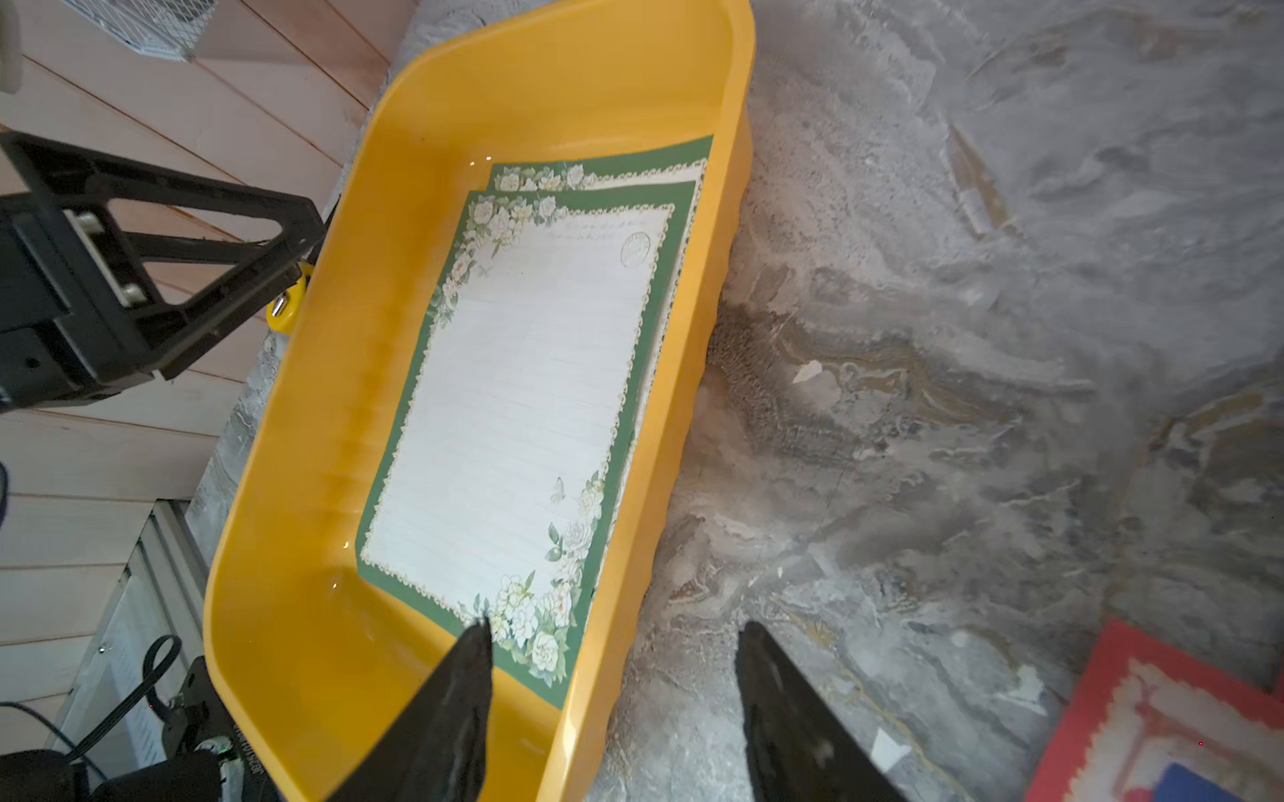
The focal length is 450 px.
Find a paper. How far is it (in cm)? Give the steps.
Position in the image: (513, 389)
Endpoints: (459, 627), (588, 159)
Size in the image = √((588 − 459)² + (627 − 159)²) = 485 px
Physical size ≈ 26.4 cm
Distance = focal length × physical size ÷ size in the image = 450 × 26.4 ÷ 485 = 24.5 cm
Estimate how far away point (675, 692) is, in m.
0.190
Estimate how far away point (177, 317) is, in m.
0.153
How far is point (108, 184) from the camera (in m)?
0.142
